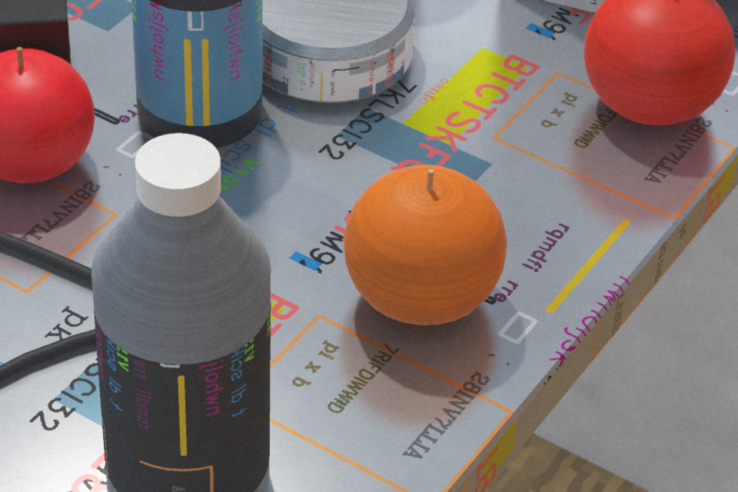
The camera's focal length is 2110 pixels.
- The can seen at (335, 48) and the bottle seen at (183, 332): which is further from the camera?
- The can is the more distant one.
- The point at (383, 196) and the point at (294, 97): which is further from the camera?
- The point at (294, 97) is the more distant one.
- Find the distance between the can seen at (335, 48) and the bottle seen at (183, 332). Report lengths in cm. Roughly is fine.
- ~29 centimeters
